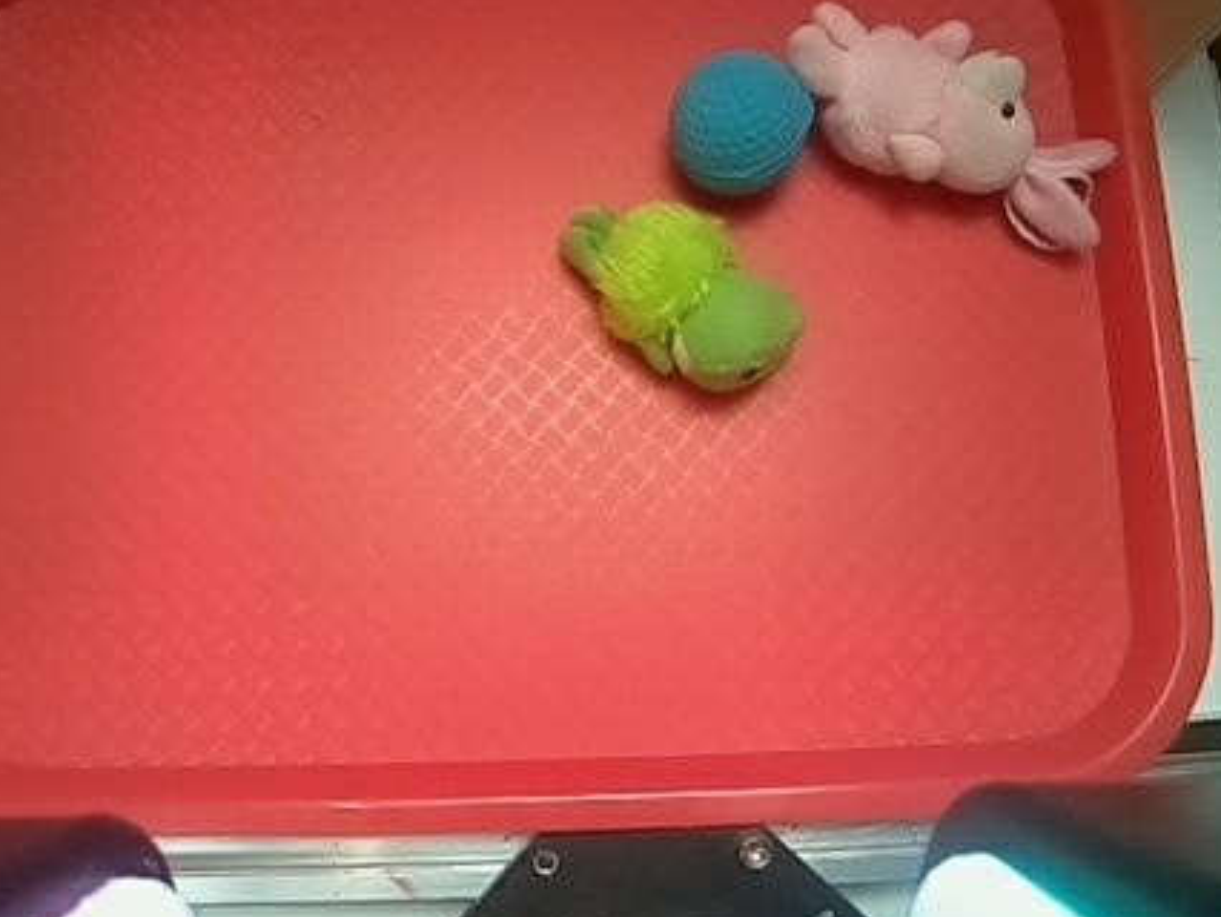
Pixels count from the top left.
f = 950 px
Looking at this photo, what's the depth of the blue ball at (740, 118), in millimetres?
270
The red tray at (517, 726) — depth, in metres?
0.286
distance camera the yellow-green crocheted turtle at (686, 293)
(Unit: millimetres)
269
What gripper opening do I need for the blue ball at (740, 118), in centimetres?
4.1
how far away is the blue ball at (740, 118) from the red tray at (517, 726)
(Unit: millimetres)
190
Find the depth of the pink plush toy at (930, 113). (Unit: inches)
10.7
